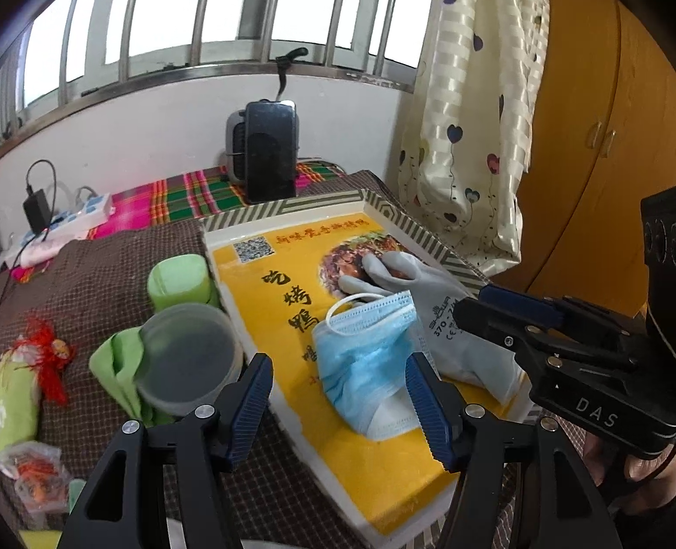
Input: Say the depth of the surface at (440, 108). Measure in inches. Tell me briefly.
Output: Around 19.4 in.
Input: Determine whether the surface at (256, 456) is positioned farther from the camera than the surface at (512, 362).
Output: no
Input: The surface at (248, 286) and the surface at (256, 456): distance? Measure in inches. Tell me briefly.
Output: Looks like 5.9 in.
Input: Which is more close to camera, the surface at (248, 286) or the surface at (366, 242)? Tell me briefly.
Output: It looks like the surface at (248, 286) is nearer.
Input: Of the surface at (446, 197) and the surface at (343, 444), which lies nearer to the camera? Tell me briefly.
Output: Going with the surface at (343, 444).
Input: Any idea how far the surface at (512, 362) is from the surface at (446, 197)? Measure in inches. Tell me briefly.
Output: roughly 18.7 in
